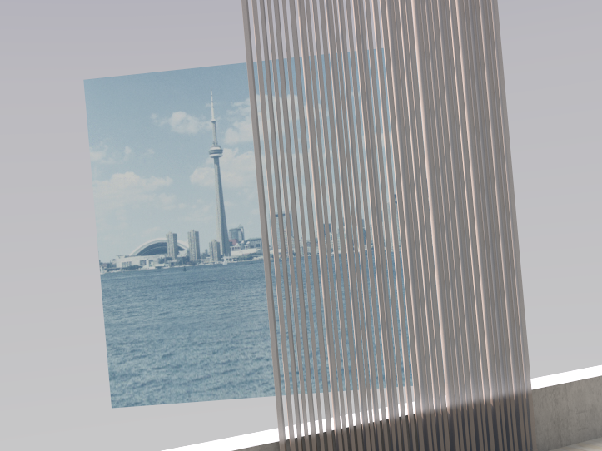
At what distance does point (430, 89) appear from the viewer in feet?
9.16

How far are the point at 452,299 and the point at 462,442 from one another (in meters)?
0.53

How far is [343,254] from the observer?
8.42 feet

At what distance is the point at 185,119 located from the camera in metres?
32.8

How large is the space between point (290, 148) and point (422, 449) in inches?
46.5

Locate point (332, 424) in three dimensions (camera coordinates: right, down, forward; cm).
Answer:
(12, 73, 266)

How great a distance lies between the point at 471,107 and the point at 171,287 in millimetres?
30487

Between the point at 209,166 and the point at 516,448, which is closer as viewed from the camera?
the point at 516,448

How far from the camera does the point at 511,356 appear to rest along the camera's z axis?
2.90m

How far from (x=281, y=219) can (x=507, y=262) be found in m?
0.99

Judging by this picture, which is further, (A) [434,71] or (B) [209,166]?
(B) [209,166]

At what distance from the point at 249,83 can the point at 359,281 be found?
30.5 inches

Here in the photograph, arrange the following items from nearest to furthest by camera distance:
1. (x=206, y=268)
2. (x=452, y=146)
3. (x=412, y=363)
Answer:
(x=412, y=363) < (x=452, y=146) < (x=206, y=268)

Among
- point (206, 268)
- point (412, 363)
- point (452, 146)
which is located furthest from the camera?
point (206, 268)

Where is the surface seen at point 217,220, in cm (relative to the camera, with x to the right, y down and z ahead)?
(-367, -23, 3251)

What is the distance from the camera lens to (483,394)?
2.85m

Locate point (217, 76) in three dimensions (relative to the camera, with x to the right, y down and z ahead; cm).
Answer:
(-367, -653, 3281)

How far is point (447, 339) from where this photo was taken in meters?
2.73

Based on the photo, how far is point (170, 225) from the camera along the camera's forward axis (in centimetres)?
3262

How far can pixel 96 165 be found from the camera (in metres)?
32.9

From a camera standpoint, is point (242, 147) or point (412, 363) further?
point (242, 147)

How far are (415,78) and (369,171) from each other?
1.36ft

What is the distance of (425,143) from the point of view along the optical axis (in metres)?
2.81
